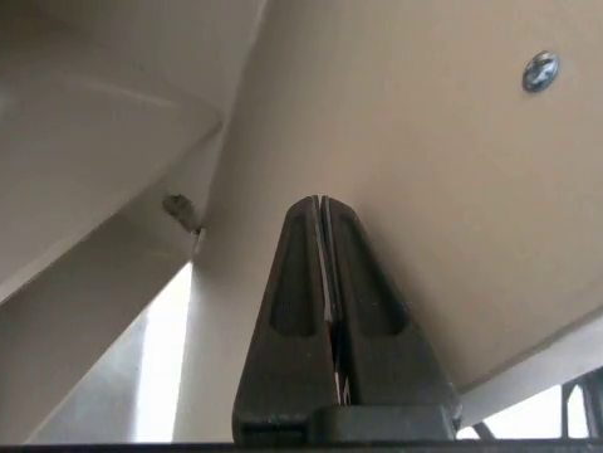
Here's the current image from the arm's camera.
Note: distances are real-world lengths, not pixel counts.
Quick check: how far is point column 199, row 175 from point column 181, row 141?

About 0.108 m

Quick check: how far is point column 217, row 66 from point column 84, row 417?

About 0.503 m

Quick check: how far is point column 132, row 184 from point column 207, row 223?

About 0.168 m

